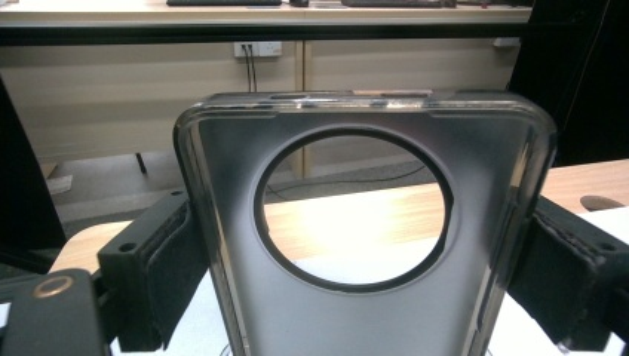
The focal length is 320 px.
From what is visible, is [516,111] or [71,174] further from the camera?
[71,174]

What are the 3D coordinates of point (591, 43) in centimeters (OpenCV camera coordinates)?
(93.5, -45.0, 107.4)

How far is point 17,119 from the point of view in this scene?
79.8 cm

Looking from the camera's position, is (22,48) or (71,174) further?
(71,174)

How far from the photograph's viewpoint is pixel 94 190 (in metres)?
1.580

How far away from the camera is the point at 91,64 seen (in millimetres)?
1049

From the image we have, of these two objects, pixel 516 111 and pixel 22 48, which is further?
pixel 22 48

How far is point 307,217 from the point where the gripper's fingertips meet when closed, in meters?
0.205

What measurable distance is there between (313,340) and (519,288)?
57 millimetres

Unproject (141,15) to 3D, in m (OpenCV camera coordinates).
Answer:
(-0.512, -0.483, 0.949)

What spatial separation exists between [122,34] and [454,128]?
878mm

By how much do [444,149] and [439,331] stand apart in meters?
0.055

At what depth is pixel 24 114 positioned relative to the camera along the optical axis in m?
1.061

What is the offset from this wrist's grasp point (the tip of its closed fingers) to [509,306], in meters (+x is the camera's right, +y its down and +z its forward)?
(0.123, 0.082, 0.105)

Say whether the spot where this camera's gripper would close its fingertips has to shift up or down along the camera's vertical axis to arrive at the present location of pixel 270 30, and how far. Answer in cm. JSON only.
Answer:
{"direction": "up", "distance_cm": 38.4}

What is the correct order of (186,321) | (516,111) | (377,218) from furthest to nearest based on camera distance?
(377,218)
(186,321)
(516,111)

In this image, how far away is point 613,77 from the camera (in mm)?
1119

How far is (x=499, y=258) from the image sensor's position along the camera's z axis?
0.074 meters

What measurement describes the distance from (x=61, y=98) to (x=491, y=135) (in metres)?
1.363

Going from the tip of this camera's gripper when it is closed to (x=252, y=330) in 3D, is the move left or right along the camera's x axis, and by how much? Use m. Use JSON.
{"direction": "left", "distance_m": 0.028}

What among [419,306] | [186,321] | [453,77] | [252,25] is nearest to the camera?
[419,306]

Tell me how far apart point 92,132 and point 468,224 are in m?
1.373

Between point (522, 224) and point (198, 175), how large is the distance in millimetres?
72

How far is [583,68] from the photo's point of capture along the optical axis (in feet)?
3.655

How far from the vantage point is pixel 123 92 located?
111.6cm

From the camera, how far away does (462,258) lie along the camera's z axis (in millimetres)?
77

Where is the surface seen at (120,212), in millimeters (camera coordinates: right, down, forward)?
(-876, 162, 1453)
